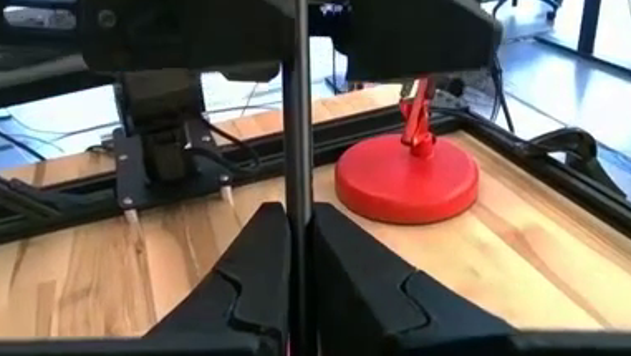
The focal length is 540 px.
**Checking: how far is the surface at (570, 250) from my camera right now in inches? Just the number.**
19.6

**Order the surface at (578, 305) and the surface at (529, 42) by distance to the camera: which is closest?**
surface at (578, 305)

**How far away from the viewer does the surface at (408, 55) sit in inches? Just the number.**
6.2

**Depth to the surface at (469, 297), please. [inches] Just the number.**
17.9

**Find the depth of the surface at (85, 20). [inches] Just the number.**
5.7

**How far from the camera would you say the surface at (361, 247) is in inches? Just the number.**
3.4

